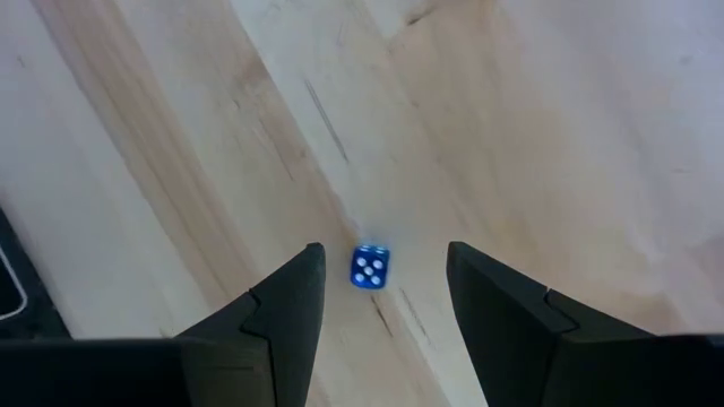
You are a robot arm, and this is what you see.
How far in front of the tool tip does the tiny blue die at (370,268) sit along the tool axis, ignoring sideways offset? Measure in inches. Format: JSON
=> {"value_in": 1}
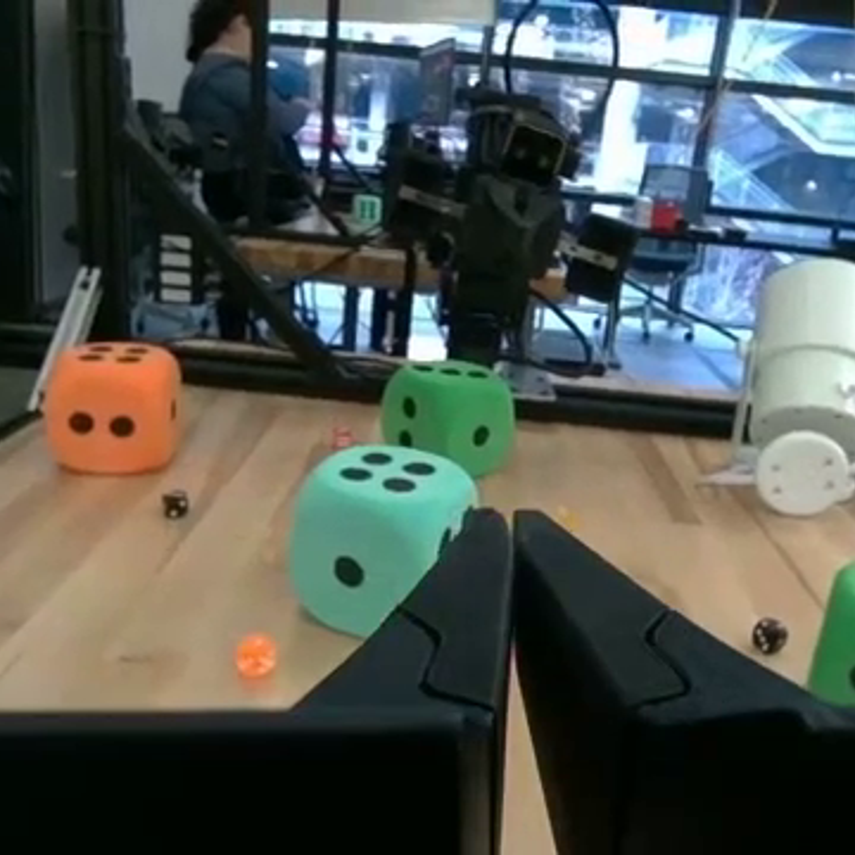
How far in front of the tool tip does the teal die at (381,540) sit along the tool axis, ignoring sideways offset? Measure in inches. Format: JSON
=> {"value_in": 9}
